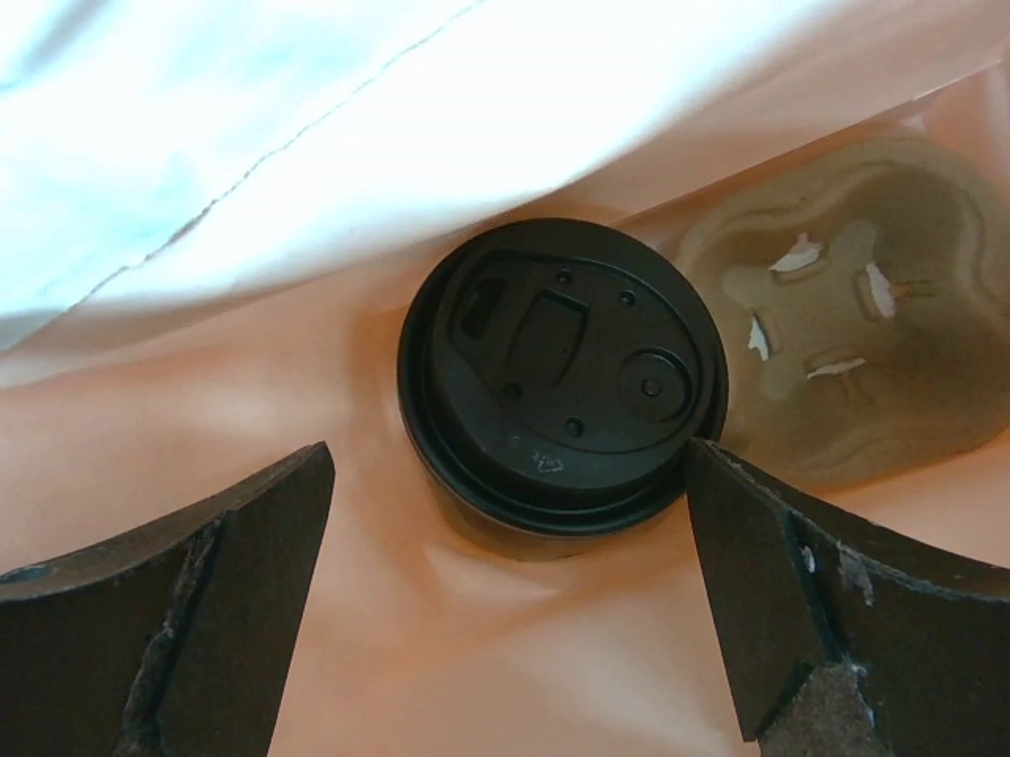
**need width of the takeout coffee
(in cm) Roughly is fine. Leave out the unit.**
9

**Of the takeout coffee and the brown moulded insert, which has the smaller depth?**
takeout coffee

